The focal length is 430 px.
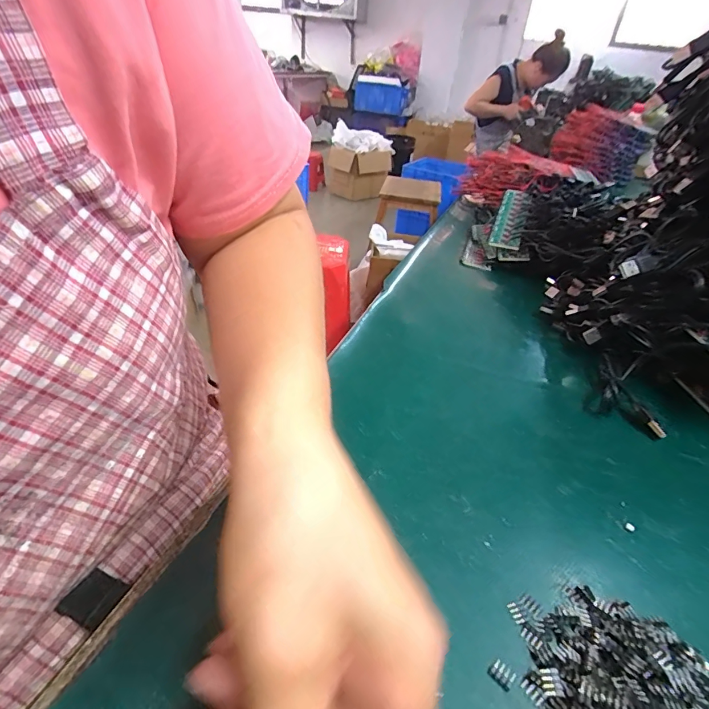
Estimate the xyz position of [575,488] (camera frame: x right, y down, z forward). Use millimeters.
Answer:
(144, 87, 278)

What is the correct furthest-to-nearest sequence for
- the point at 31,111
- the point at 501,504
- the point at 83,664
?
the point at 501,504, the point at 83,664, the point at 31,111

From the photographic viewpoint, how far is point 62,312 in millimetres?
174

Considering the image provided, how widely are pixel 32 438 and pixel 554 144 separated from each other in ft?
4.411

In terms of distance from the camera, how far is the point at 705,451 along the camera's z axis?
1.028 feet

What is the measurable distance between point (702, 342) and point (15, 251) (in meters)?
0.438

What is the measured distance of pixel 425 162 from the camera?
2.540 meters

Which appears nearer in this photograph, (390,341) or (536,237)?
(390,341)

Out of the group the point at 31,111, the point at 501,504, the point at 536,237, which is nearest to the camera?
the point at 31,111

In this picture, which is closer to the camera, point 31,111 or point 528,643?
point 31,111

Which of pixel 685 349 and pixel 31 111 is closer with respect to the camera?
pixel 31 111

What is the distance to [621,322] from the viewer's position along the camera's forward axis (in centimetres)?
36.8

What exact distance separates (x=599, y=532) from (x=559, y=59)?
2.624 meters

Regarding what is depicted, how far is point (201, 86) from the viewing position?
0.195 metres

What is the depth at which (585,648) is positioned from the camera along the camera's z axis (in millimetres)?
193

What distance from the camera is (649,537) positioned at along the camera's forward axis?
252 mm

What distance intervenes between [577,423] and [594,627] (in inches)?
6.24

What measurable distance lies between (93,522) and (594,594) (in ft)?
0.839

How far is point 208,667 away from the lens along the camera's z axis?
147mm

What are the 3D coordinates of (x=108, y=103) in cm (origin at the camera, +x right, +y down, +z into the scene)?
(-9.7, -9.9, 16.8)

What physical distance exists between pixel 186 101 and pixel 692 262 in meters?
0.378

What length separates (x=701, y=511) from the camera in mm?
267

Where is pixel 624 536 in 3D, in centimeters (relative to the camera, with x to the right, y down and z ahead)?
(15.9, 10.7, 25.2)
